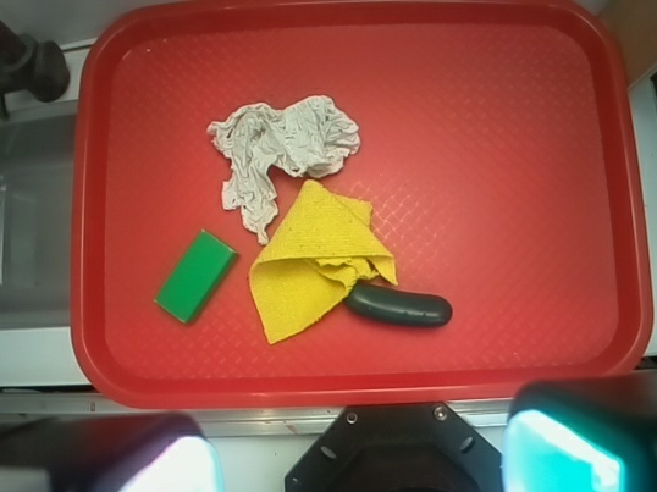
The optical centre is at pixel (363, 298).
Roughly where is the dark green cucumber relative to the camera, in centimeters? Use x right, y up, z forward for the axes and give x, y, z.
(2.3, -0.5, 26.2)

